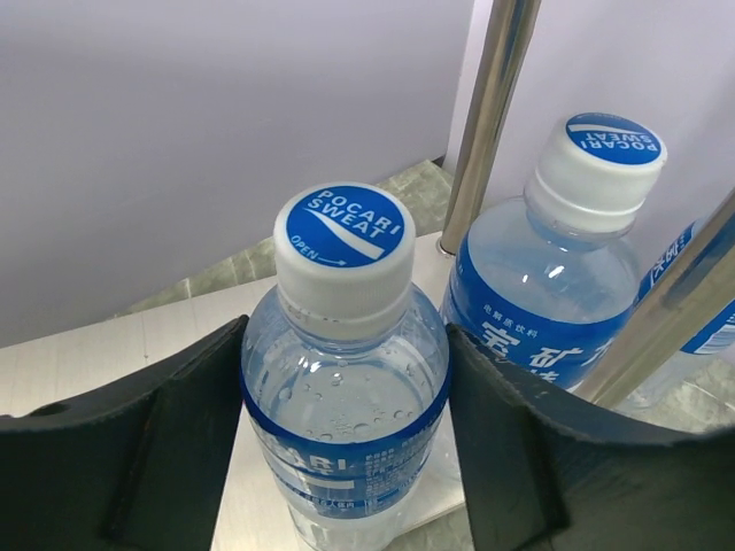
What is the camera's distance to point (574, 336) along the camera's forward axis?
13.8cm

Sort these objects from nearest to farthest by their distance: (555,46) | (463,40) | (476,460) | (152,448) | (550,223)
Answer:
(152,448), (476,460), (550,223), (555,46), (463,40)

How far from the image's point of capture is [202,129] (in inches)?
13.98

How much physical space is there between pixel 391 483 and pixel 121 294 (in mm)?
349

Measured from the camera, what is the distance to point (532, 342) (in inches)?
5.58

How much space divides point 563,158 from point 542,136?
393 mm

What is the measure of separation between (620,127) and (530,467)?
0.309 ft

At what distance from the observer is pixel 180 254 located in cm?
41.3

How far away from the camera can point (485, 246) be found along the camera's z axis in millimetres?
148

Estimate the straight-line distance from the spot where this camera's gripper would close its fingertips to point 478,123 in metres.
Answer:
0.192

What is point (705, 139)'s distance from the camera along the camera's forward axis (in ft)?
1.163

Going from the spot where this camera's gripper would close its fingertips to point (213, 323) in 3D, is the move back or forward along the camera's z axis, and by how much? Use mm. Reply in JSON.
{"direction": "forward", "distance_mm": 173}

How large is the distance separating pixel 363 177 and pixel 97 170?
0.910 feet

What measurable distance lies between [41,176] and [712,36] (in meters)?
0.482

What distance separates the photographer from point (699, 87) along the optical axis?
34.1 centimetres

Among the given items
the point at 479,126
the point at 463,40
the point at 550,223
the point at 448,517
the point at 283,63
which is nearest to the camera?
the point at 550,223

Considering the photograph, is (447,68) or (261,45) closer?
(261,45)

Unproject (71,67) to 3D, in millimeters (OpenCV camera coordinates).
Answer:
(-182, -131, 274)

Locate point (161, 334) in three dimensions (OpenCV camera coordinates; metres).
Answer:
(-0.143, 0.039, 0.314)

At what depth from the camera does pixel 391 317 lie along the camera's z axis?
0.106 m

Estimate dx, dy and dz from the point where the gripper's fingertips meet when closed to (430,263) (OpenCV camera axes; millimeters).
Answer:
(58, -30, 218)

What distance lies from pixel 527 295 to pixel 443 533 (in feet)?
0.754

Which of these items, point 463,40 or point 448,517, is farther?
point 463,40

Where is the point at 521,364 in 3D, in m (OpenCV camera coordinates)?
(0.053, 0.029, 0.151)

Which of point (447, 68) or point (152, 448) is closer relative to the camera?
point (152, 448)

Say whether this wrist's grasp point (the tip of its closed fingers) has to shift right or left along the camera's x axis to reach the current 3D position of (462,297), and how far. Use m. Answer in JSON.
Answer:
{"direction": "right", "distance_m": 0.039}

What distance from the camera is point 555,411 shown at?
7.8cm
